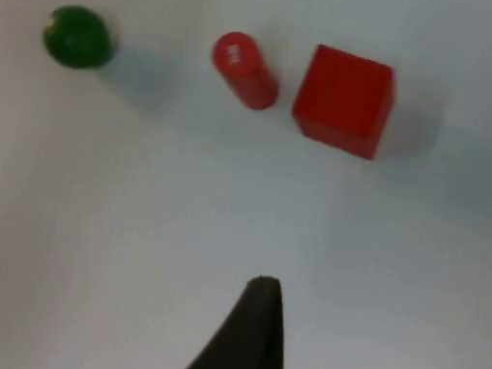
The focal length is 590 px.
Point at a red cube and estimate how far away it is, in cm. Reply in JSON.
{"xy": [343, 99], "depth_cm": 33.7}
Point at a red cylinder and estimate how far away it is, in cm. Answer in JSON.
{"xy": [244, 70], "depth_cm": 33.8}
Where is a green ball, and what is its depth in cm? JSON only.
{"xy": [78, 37], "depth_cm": 37.8}
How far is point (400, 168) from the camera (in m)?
0.371
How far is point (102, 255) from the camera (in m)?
0.384
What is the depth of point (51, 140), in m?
0.411
